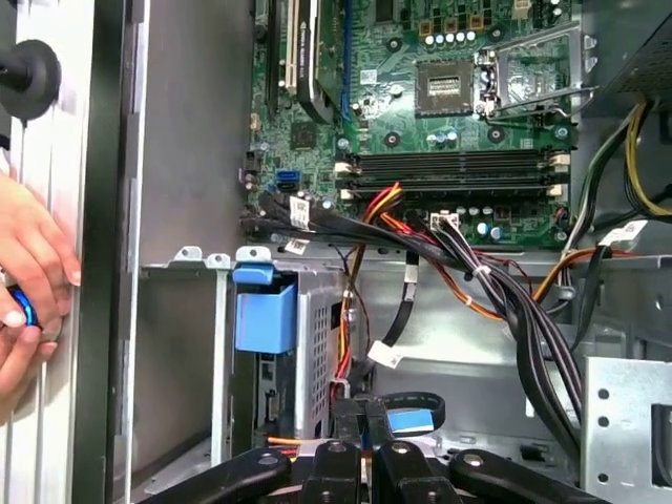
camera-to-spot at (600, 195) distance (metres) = 0.286
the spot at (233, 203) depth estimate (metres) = 0.328
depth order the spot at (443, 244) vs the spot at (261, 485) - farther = spot at (443, 244)
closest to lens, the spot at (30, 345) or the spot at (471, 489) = spot at (471, 489)
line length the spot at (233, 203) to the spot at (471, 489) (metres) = 0.272
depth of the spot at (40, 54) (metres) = 0.424
